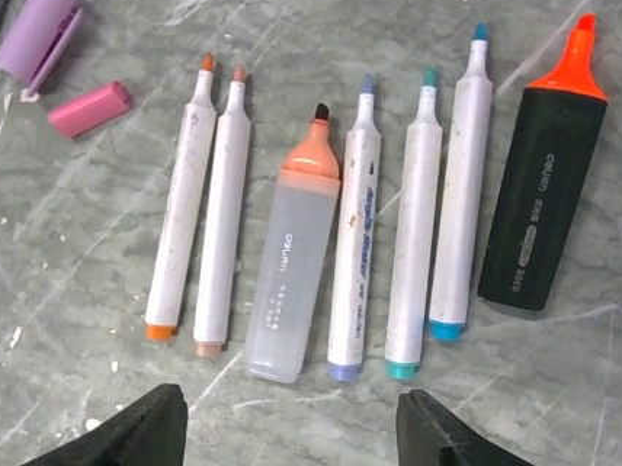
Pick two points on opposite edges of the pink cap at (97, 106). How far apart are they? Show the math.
Actual size ≈ 3.4 cm
Endpoints: (54, 128), (128, 91)
Size in pixels = sqrt((128 - 54)^2 + (128 - 91)^2) = 83 px
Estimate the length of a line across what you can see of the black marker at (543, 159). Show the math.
Actual size ≈ 2.7 cm
Endpoints: (509, 150), (587, 171)
Size in pixels = sqrt((587 - 509)^2 + (171 - 150)^2) = 81 px
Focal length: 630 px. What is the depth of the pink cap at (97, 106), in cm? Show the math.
Depth = focal length * actual size / size in pixels = 630 * 3.4 / 83 = 25.8 cm
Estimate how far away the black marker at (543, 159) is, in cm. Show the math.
Depth = focal length * actual size / size in pixels = 630 * 2.7 / 81 = 21.0 cm
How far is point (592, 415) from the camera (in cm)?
23.1
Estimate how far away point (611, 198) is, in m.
0.221
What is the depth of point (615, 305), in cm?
22.5
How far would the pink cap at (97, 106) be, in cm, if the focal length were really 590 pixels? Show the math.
Depth = focal length * actual size / size in pixels = 590 * 3.4 / 83 = 24.2 cm
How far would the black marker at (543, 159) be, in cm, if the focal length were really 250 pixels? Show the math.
Depth = focal length * actual size / size in pixels = 250 * 2.7 / 81 = 8.3 cm
